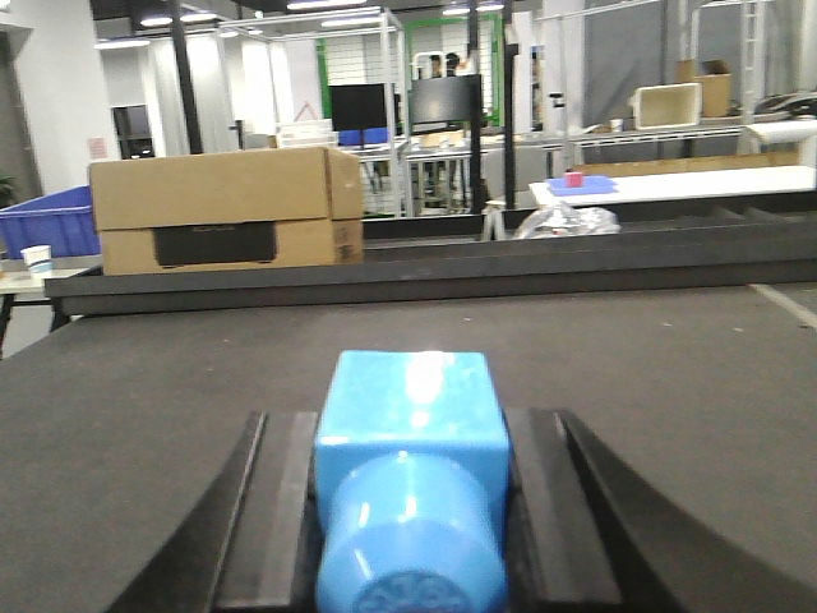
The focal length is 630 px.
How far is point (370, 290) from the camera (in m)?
1.13
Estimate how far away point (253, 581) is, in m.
0.07
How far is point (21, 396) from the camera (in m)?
0.88
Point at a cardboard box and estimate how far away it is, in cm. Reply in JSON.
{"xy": [262, 207], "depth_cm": 113.9}
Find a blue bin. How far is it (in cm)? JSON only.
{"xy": [58, 220], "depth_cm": 178.4}
